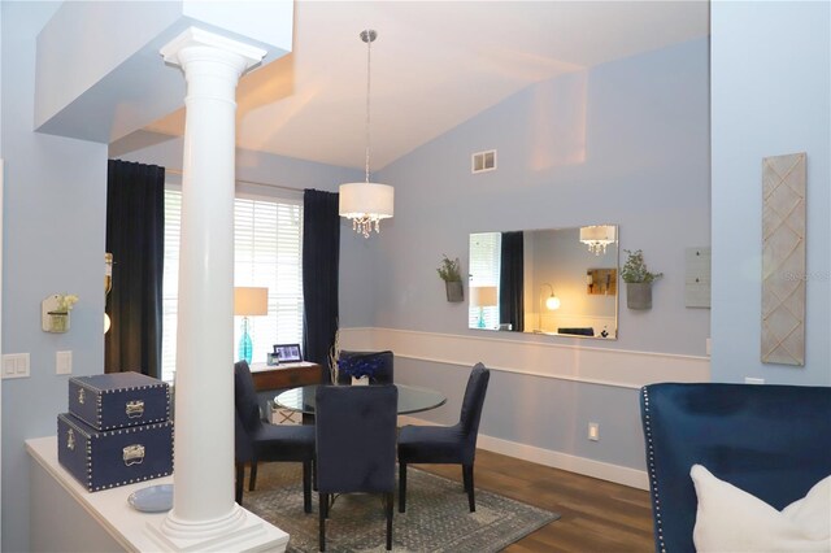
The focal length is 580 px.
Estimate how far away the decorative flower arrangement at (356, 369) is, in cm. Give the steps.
Edges: (337, 366), (379, 366)
True span ≈ 31.8 cm
Span in the image = 379 - 337 = 42 px
Distance from the camera = focal length * true span / span in the image = 580 * 31.8 / 42 = 439.1 cm
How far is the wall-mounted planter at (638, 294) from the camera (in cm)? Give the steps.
Edges: (638, 282), (638, 310)
True span ≈ 21.4 cm
Span in the image = 310 - 282 = 28 px
Distance from the camera = focal length * true span / span in the image = 580 * 21.4 / 28 = 443.3 cm
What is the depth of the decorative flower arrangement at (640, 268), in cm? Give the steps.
Edges: (620, 275), (663, 275)
True span ≈ 32.5 cm
Span in the image = 663 - 620 = 43 px
Distance from the camera = focal length * true span / span in the image = 580 * 32.5 / 43 = 438.4 cm
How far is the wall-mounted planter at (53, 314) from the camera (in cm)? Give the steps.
Edges: (55, 294), (55, 333)
True span ≈ 19.3 cm
Span in the image = 333 - 294 = 39 px
Distance from the camera = focal length * true span / span in the image = 580 * 19.3 / 39 = 287.0 cm
